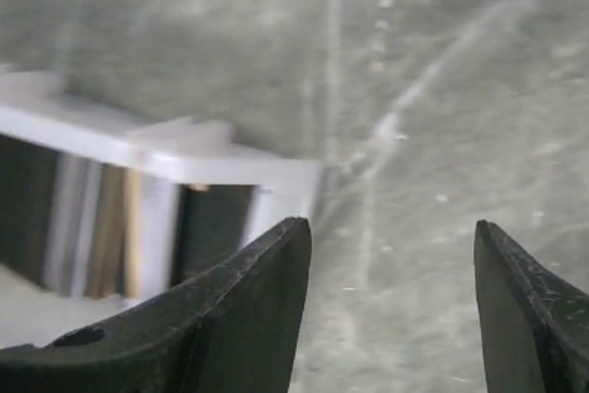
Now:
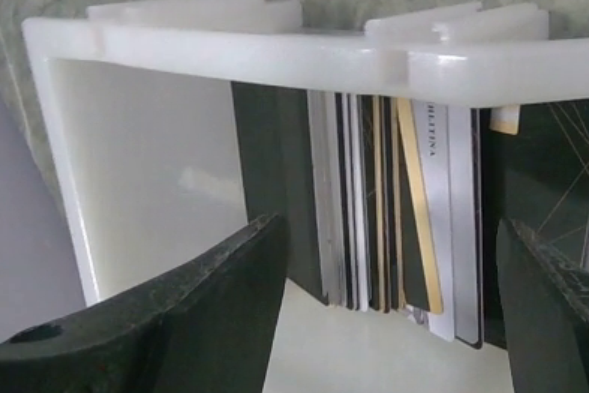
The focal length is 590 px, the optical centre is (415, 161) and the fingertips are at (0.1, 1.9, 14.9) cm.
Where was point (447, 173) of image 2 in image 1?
[159, 209]
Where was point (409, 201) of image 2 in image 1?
[127, 230]
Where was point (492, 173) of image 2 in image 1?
[187, 213]
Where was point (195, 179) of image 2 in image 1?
out of view
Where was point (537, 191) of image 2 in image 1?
[209, 228]
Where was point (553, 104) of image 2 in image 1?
[224, 184]
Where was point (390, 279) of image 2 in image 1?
[102, 277]
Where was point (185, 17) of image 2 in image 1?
out of view
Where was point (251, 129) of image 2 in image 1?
[6, 168]
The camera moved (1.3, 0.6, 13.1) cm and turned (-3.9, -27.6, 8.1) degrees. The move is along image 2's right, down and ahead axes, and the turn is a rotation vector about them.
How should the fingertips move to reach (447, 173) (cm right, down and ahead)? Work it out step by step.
Same point in image 1: (159, 209)
Lens distortion: too large to triangulate
Depth ≈ 17.1 cm
Right of the camera = (x − centre x) × depth / focal length = (447 − 415) × 17.1 / 590 = 0.9 cm
Down from the camera = (y − centre y) × depth / focal length = (173 − 161) × 17.1 / 590 = 0.3 cm
From the fingertips = (right, down, depth) − fingertips = (0.9, 0.3, 17.1) − (0.1, 1.9, 14.9) = (0.8, -1.6, 2.2) cm
Would closing now pinch that exact spot? no
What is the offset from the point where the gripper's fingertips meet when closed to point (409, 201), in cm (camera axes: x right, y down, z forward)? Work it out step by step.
Same point in image 1: (127, 230)
Lens distortion: too large to triangulate
Depth ≈ 18.2 cm
Right of the camera = (x − centre x) × depth / focal length = (409 − 415) × 18.2 / 590 = -0.2 cm
Down from the camera = (y − centre y) × depth / focal length = (201 − 161) × 18.2 / 590 = 1.2 cm
From the fingertips = (right, down, depth) − fingertips = (-0.2, 1.2, 18.2) − (0.1, 1.9, 14.9) = (-0.3, -0.7, 3.3) cm
Would closing now pinch that exact spot? no
